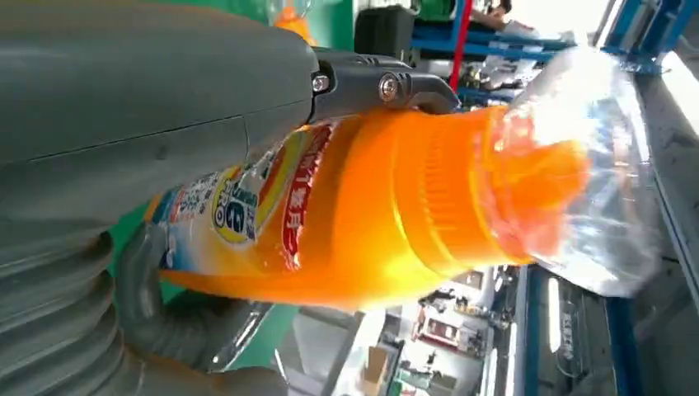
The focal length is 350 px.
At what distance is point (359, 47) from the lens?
833mm
